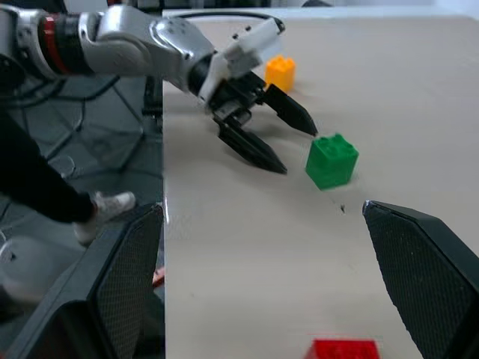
Operator: Quick check: the green cube at column 333, row 157 wider than 1.8 cm? Yes or no?
Robot: yes
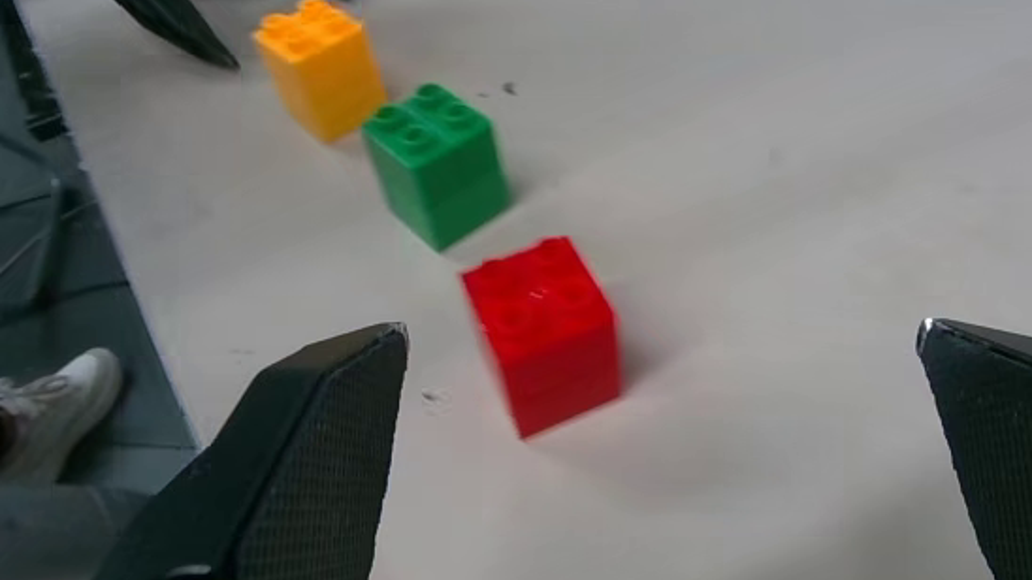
Operator: Quick check: the red cube at column 547, row 317 wider than 7 cm? Yes or no?
Robot: no
